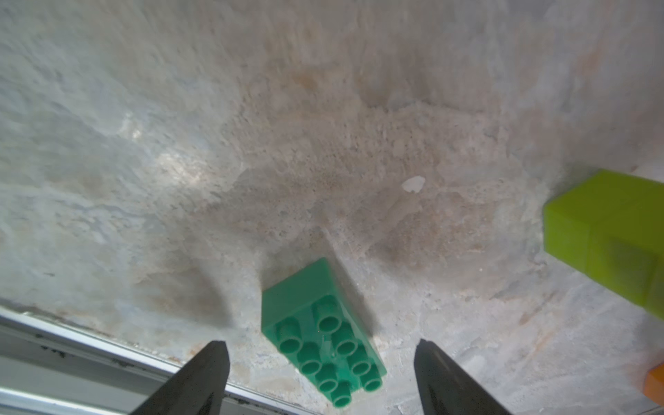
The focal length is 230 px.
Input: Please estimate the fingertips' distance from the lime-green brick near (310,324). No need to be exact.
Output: Something like 2 centimetres.
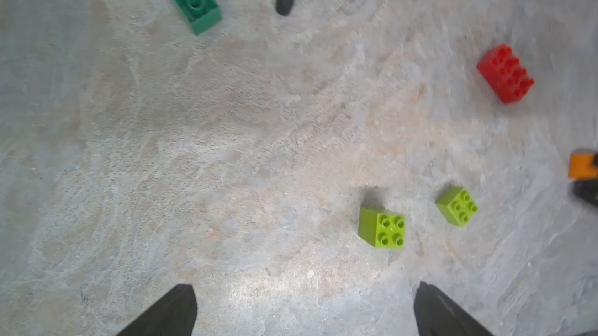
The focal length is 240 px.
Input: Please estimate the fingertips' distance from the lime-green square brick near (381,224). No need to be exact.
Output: Something like 15 centimetres.
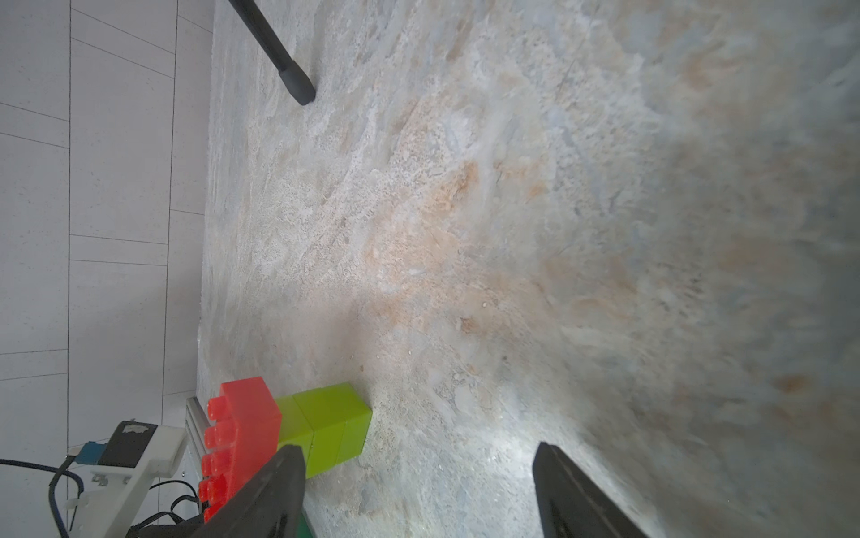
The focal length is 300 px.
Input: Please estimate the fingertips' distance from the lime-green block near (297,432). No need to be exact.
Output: Something like 10 centimetres.
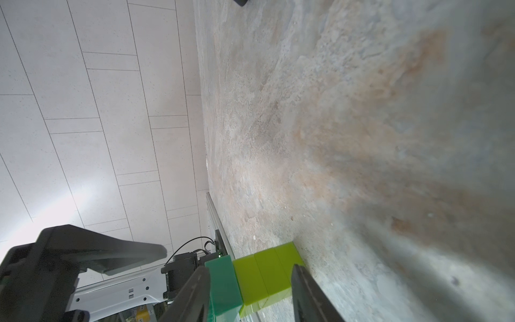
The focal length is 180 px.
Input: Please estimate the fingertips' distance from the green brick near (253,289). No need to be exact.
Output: Something like 5 centimetres.
